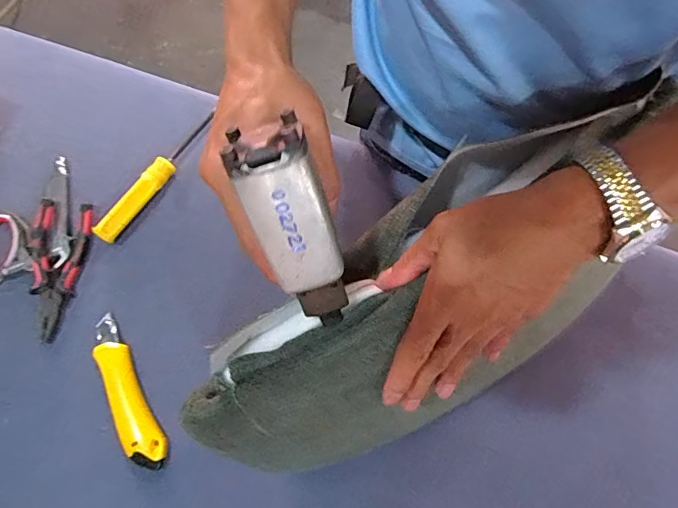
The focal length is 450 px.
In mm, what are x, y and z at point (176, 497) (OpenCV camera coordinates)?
(-163, 244, 448)

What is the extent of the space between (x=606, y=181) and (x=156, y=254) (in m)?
0.45

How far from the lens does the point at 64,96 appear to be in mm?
579

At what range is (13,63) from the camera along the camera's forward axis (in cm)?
58.7

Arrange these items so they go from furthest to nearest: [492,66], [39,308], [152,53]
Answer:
[152,53], [39,308], [492,66]

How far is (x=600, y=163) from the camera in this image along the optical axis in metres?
0.23

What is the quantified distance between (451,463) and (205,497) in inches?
9.56

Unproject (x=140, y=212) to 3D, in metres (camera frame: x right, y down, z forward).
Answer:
(-0.228, -0.048, 0.516)

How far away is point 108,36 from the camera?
1485mm

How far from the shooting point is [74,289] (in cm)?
49.7

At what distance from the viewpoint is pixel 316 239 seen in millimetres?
242

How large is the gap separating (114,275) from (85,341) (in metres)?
0.08

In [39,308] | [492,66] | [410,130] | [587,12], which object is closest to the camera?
[587,12]

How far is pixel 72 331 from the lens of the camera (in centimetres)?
48.9

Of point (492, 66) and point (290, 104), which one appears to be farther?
point (492, 66)

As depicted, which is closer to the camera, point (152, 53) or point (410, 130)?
point (410, 130)

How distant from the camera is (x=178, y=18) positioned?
1505 mm

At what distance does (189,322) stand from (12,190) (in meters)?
0.27

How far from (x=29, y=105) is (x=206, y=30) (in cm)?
102.8

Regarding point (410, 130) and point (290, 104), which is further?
point (410, 130)

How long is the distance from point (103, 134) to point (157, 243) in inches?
6.55

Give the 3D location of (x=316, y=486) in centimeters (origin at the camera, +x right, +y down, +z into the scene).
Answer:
(-2.2, 22.3, 43.0)

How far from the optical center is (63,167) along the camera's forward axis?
0.54 m
